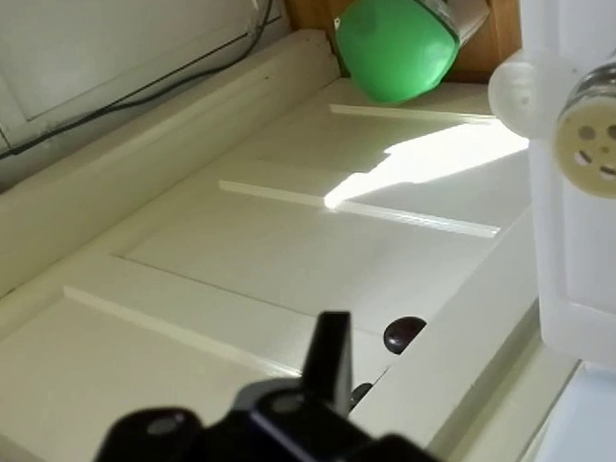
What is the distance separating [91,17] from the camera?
1.591m

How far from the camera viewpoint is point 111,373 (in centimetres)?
105.4

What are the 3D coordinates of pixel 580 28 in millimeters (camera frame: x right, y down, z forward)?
(132, -99, 322)

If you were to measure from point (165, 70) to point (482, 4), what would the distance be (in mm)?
766

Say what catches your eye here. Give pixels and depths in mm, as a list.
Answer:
- door (251,249): 1230 mm

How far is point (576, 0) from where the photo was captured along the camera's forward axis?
316 mm

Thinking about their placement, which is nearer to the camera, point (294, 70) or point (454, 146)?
point (454, 146)

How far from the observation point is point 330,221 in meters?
1.224

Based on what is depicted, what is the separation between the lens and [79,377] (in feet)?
3.506

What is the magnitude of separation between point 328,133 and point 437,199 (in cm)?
47.7

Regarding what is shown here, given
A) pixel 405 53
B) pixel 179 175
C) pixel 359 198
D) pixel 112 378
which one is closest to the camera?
pixel 112 378

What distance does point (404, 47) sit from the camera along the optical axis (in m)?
1.358

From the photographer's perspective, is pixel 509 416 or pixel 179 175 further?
pixel 179 175

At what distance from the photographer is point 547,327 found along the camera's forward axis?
0.450 meters

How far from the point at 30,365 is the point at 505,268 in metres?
0.787

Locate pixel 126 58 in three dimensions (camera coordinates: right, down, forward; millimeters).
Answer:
(-406, -392, 1658)

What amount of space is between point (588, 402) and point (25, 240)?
1.160 meters

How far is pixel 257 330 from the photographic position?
40.08 inches
